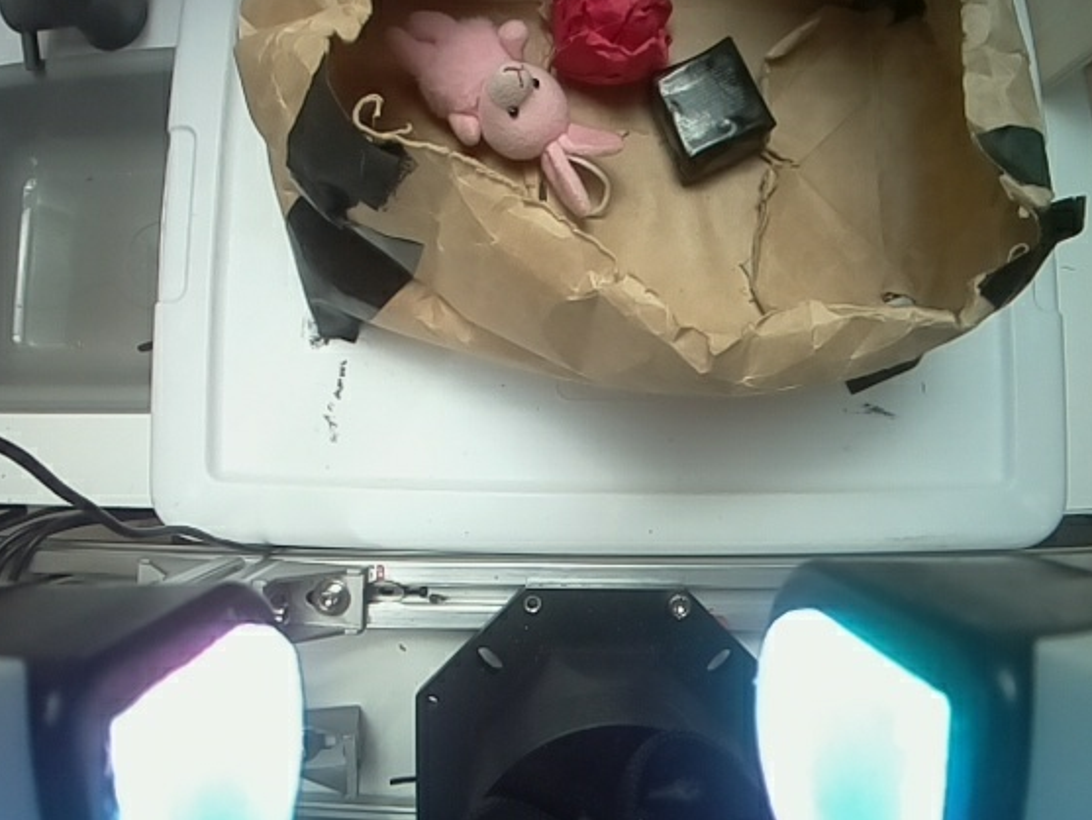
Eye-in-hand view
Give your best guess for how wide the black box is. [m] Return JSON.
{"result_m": 0.044}

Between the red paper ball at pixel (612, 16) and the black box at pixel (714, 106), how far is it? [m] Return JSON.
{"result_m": 0.057}

